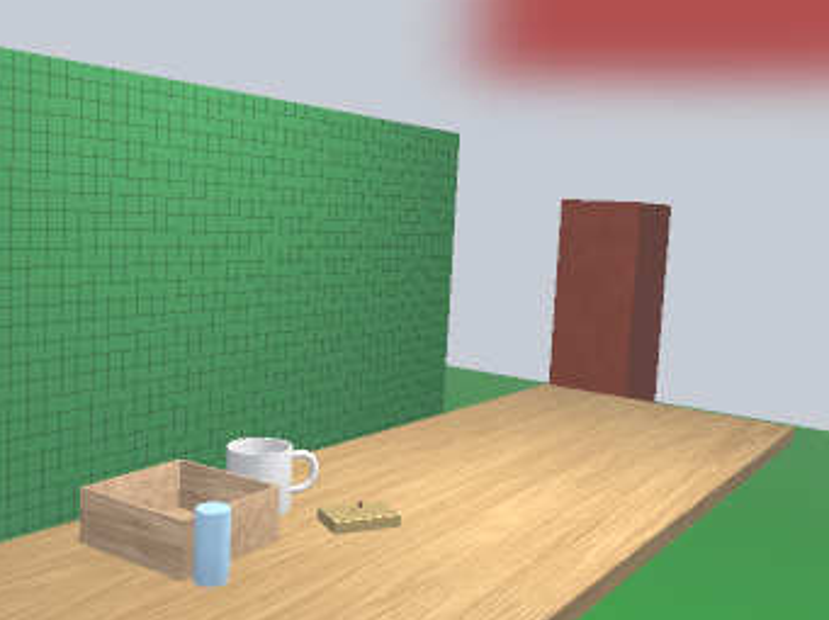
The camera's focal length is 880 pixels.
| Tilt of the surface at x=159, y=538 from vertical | 0° |
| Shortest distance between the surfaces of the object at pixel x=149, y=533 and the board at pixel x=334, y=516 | 6.6cm |
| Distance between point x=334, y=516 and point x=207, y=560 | 20.6cm |
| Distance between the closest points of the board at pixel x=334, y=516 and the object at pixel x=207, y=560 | 16.0cm |
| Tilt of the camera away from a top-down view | 84° |
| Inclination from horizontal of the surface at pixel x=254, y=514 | 90° |
